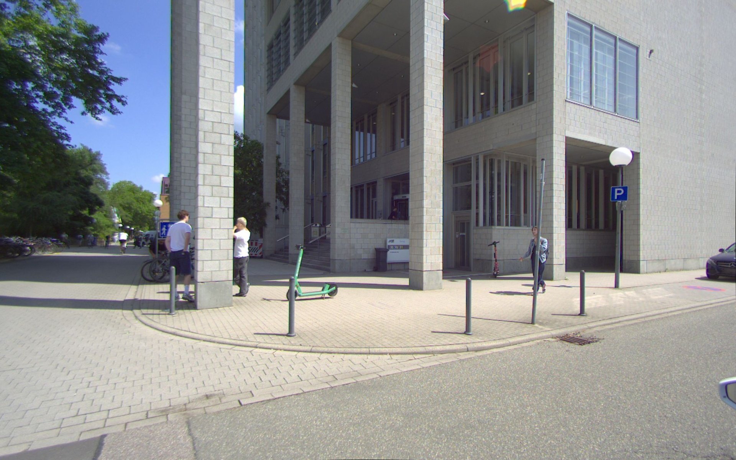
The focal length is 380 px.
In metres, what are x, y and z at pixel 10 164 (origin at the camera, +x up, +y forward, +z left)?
(2.50, 14.35, 13.68)

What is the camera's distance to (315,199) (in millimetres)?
31768

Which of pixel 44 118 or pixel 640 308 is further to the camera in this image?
pixel 44 118

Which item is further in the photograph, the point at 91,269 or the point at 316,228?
the point at 316,228

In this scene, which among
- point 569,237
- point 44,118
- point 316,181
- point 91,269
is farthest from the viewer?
point 316,181

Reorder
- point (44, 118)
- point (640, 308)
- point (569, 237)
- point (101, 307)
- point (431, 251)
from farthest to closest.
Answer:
point (44, 118)
point (569, 237)
point (431, 251)
point (640, 308)
point (101, 307)

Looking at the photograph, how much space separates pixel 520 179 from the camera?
53.8 feet

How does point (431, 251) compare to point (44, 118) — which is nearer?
point (431, 251)

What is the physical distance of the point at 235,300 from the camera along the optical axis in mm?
8097

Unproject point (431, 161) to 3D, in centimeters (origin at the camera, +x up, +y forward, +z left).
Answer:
(180, 1003, -162)

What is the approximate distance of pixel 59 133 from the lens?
21.9 m

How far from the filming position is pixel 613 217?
19.6 meters

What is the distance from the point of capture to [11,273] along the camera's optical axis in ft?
40.8

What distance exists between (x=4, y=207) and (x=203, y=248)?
164 ft

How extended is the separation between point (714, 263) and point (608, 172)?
7699 mm

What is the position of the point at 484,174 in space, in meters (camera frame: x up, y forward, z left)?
(2.34, 15.71, -4.73)

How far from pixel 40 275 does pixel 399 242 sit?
494 inches

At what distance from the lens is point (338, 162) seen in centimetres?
1480

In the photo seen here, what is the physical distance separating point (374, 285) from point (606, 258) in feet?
47.7

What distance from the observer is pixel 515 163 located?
19252 mm

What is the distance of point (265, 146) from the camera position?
24135mm

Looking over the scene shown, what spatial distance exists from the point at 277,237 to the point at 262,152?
592cm

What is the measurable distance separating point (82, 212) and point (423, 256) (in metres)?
63.8
